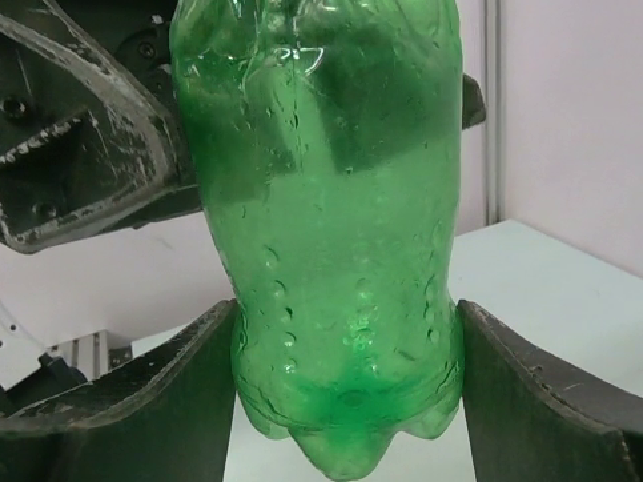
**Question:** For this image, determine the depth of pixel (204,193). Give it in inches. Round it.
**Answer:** 4 in

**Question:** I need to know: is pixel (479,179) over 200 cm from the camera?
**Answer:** no

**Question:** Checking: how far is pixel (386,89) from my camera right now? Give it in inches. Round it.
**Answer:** 4 in

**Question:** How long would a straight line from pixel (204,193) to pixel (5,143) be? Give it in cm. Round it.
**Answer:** 8 cm

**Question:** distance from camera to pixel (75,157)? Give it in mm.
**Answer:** 136 mm

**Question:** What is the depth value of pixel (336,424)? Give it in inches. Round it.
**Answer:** 5 in

